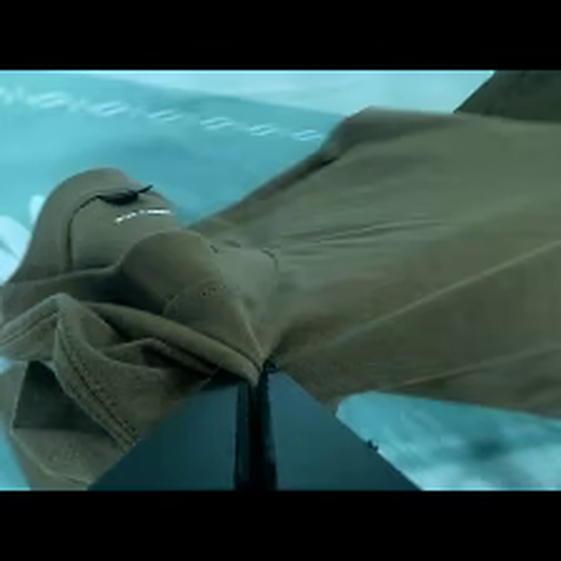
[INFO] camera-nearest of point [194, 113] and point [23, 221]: point [23, 221]
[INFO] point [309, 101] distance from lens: 44 cm
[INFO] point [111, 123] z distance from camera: 37 cm
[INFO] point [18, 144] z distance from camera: 35 cm
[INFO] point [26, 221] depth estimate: 34 cm
